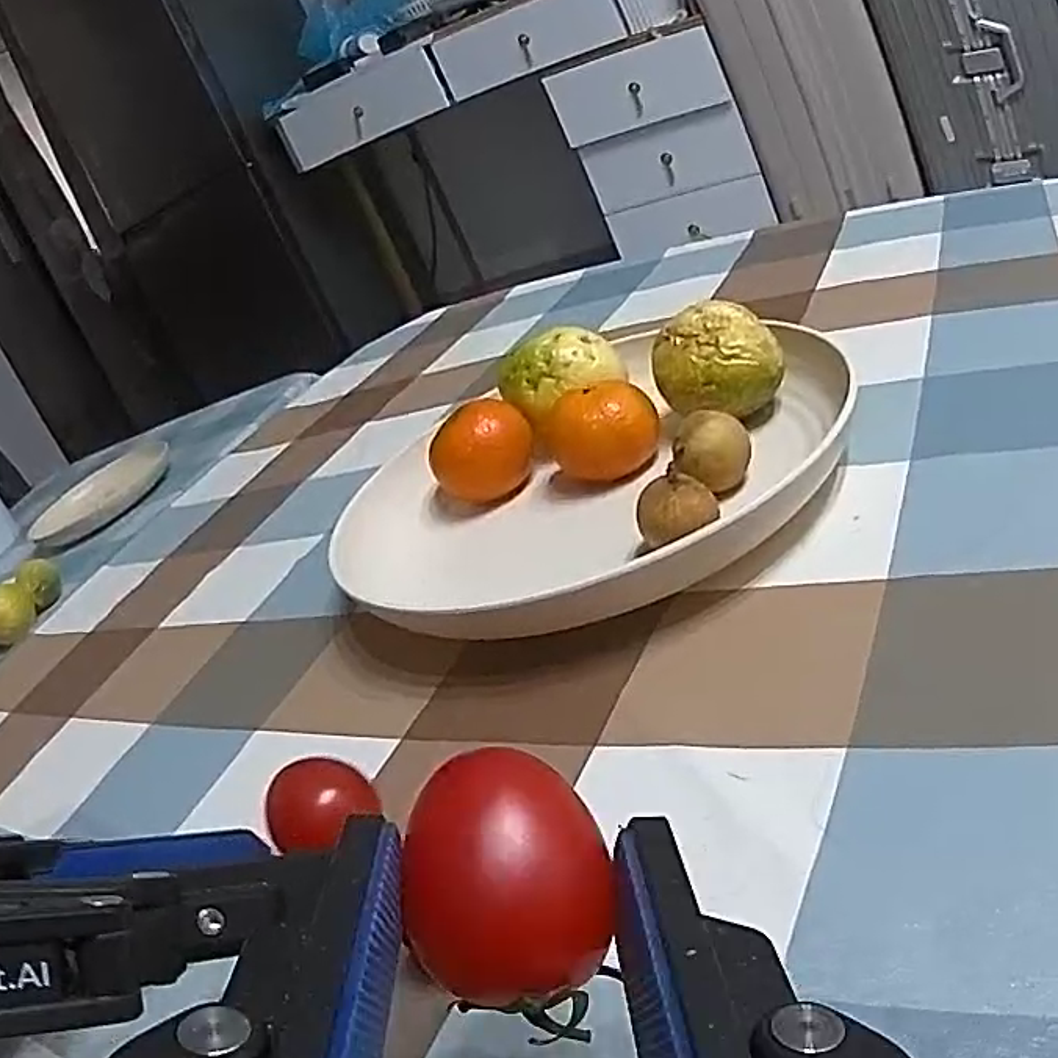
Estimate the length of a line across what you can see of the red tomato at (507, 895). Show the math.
Physical span: about 3.4 cm
Opposite edges: (507, 748), (507, 1005)
Span in pixels = 1005 - 748 = 257 px
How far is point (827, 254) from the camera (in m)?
0.496
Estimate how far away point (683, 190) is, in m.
1.755
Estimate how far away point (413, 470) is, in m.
0.402
